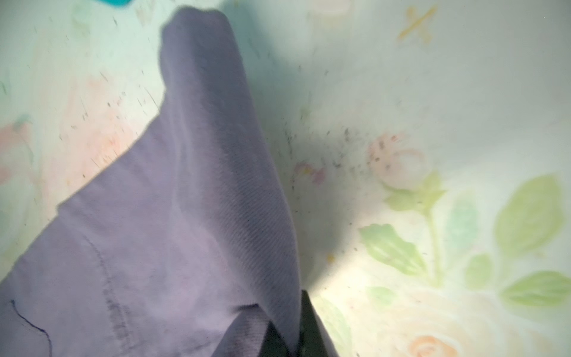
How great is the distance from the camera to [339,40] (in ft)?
0.512

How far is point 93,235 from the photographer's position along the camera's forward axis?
23.7cm

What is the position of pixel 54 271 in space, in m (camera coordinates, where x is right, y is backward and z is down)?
(-0.300, -0.256, 0.102)

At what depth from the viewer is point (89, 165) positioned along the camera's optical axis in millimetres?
253

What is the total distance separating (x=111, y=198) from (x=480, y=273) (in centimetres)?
34.6

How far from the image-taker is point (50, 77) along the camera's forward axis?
0.265 m

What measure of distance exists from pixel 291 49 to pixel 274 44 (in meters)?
0.017

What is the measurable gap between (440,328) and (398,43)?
7.81 inches

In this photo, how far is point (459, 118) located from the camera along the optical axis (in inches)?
5.39

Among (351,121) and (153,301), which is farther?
(153,301)

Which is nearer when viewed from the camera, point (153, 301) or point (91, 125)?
point (153, 301)

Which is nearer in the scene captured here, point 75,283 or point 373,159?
point 373,159

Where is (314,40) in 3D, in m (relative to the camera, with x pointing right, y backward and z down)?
(0.021, -0.162, -0.108)

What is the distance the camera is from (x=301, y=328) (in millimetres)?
70

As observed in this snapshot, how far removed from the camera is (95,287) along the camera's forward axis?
23.7 cm

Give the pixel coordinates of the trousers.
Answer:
[169, 231]

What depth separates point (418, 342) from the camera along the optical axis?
0.154 meters

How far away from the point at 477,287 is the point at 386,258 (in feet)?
0.196
